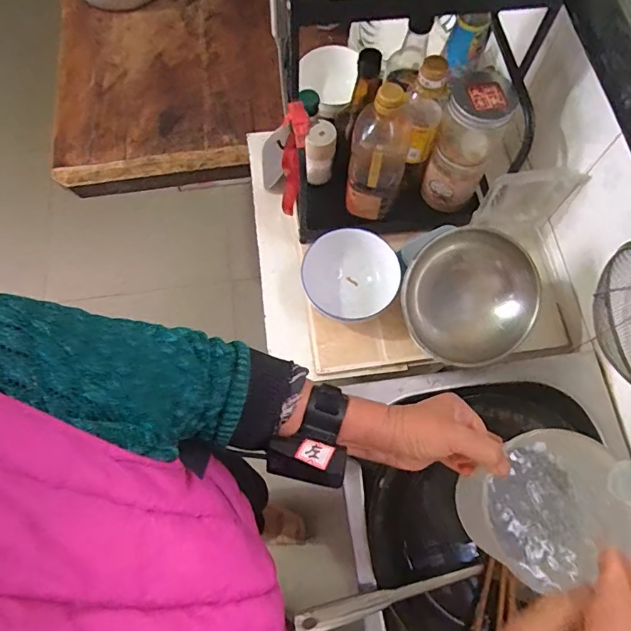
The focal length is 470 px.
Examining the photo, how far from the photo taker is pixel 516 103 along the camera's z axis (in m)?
0.62

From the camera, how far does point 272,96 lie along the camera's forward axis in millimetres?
931

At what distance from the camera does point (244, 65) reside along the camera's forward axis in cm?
102.0

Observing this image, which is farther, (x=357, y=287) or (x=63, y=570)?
(x=357, y=287)

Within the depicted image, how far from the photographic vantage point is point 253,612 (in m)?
0.24

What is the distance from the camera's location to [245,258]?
2.01 meters

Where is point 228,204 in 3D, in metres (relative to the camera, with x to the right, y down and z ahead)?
(-0.349, -0.446, 1.894)

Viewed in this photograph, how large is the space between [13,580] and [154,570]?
0.05 m

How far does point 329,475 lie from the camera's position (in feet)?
1.31

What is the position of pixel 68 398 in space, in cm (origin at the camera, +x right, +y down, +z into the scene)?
(-12.4, 4.2, 23.8)

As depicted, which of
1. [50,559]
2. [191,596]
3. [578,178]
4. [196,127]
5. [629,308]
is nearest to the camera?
[50,559]

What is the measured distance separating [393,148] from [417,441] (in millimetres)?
404

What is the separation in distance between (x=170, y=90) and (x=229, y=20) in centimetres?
24.6

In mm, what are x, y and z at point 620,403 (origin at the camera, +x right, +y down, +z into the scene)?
(389, 112, 603)

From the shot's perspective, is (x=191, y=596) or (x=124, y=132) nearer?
(x=191, y=596)

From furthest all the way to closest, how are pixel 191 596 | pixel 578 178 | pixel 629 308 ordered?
pixel 578 178, pixel 629 308, pixel 191 596

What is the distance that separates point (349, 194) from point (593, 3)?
1.158 feet

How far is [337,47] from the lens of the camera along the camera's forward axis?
0.94 meters

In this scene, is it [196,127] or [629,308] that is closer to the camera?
[629,308]

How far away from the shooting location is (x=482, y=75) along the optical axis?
0.63 metres

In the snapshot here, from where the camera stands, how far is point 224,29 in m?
1.09

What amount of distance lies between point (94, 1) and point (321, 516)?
4.448 feet

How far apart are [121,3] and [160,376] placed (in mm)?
1078
